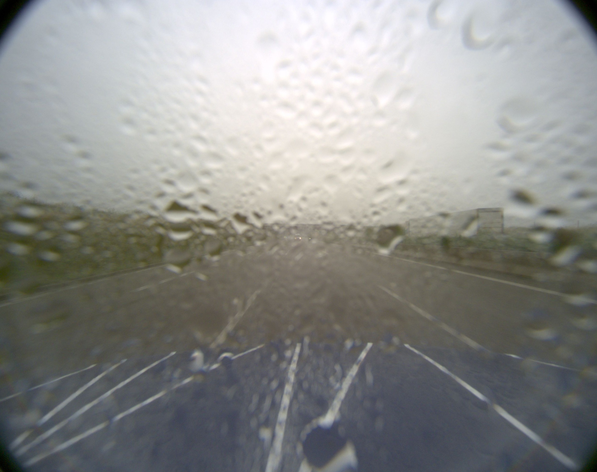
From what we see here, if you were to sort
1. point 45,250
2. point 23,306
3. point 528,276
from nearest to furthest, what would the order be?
point 23,306
point 528,276
point 45,250

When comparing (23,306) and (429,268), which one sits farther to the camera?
(429,268)

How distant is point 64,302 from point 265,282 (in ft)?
18.7

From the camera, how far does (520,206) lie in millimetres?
19582

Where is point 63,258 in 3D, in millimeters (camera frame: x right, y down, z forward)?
(-13436, 1143, 11928)

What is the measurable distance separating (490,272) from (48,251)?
69.8ft

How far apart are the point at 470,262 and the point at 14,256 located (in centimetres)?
2106

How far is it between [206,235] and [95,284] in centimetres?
2782

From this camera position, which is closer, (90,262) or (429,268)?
(429,268)

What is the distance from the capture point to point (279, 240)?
4.07m

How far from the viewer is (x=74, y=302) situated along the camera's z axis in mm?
5914

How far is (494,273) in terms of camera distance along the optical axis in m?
7.61

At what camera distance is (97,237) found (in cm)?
1564

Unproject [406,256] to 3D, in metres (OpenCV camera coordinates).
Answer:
(7.13, 1.24, 14.03)

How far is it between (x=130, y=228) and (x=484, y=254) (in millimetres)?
27147

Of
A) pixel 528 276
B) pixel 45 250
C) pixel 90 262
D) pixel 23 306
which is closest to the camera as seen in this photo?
pixel 23 306

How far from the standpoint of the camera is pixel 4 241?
10555 millimetres

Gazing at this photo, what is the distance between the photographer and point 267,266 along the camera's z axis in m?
12.1

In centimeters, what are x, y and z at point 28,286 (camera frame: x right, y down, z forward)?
(-984, 175, 760)

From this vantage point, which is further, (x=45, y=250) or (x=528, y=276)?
(x=45, y=250)

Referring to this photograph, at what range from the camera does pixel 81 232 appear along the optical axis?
1518cm

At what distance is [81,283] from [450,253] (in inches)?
640

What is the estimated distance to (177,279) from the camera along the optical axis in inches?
349
